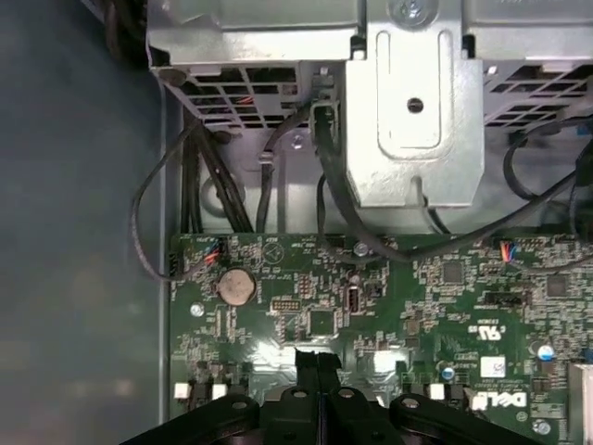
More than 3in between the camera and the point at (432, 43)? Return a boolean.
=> true
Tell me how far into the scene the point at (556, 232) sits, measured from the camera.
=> 21.2cm
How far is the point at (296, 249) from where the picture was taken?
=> 21.3cm
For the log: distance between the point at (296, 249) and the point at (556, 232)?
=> 15.2cm
